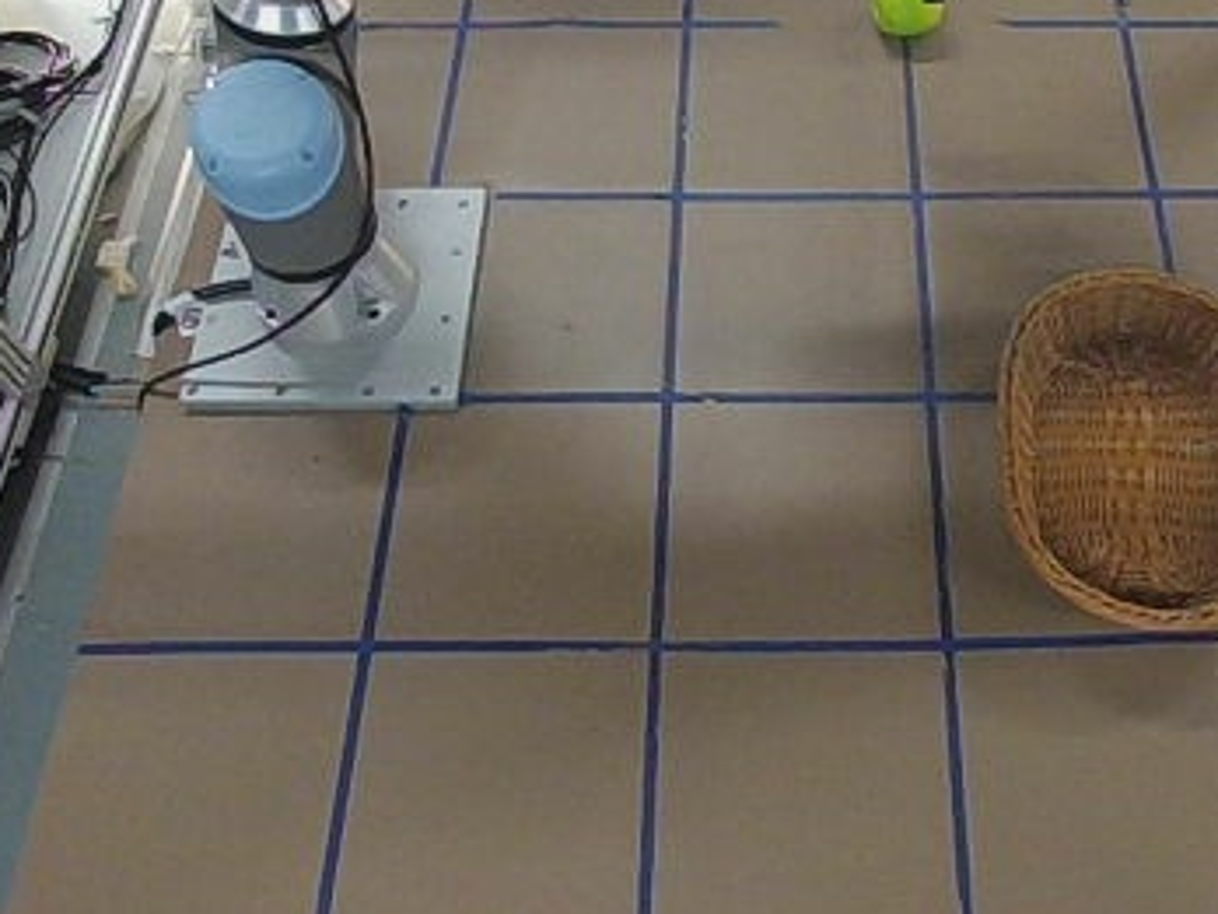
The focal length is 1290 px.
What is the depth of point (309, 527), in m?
1.121
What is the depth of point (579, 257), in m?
1.265
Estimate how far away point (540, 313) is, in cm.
123.1
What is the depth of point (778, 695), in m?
1.043
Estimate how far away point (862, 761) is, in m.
1.016
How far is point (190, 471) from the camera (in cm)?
114.8
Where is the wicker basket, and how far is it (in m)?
(1149, 446), 1.132 m
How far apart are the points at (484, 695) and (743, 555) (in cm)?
24.2
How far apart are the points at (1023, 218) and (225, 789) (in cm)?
88.0
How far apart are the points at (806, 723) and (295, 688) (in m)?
0.416
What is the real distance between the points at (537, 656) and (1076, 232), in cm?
65.9
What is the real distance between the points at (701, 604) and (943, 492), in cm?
23.4
